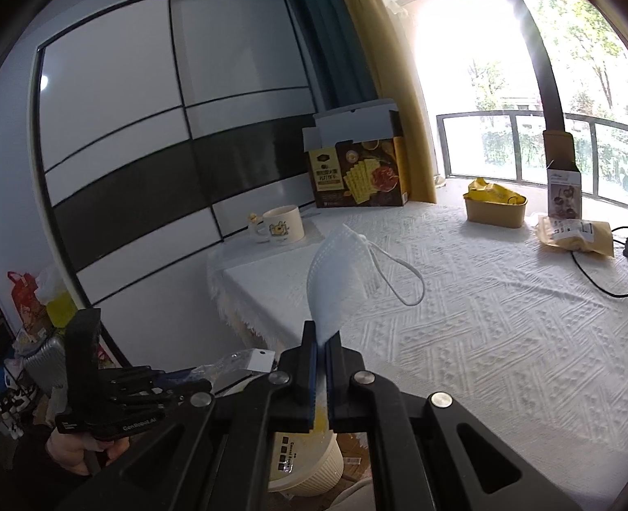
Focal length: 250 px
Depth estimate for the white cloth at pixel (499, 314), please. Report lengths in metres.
Estimated at 0.24 metres.

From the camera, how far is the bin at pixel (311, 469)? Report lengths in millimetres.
Roughly 246 millimetres.

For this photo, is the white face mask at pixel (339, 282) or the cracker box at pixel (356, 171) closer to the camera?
the white face mask

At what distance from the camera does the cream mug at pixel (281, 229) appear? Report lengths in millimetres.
Depth: 626 millimetres.

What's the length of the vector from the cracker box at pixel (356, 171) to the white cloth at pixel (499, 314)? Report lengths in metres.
0.63 metres

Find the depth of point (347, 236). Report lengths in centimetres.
Looks like 12 centimetres.

